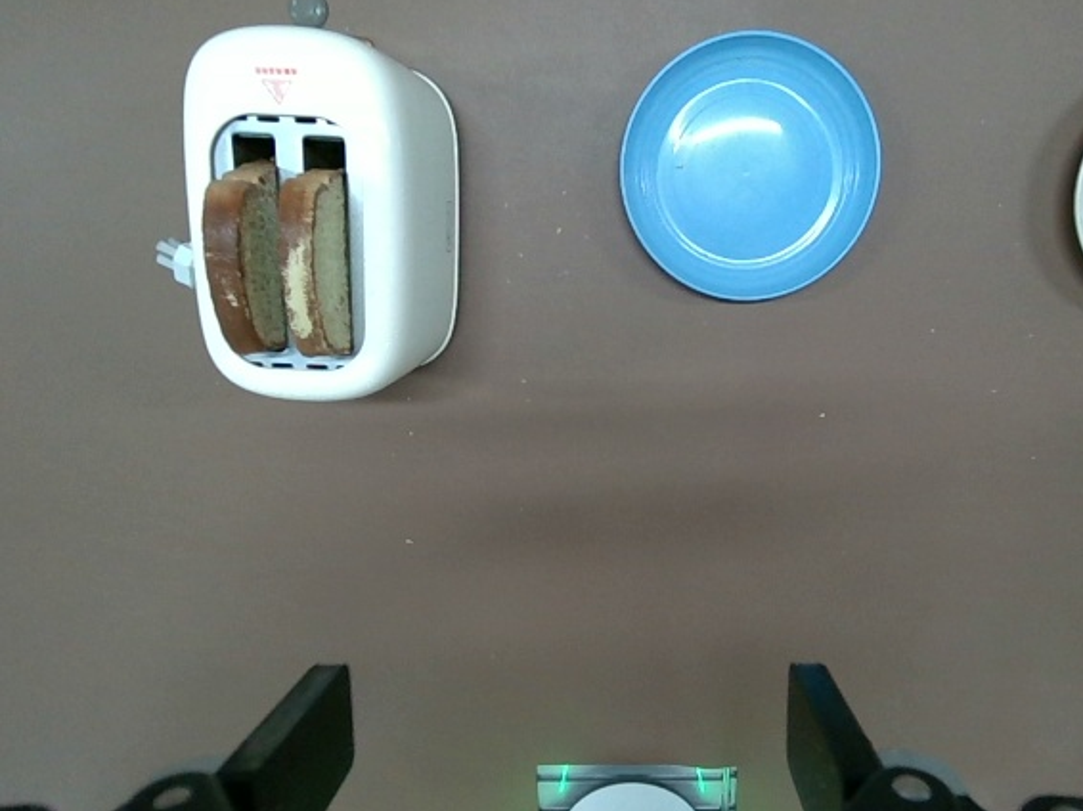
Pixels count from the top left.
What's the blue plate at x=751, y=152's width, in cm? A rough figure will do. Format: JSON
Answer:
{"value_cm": 20}
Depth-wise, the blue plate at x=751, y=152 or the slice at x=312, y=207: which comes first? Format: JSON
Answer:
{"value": "slice"}
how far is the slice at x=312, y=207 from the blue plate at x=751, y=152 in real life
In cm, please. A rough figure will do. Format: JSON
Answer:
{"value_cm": 34}
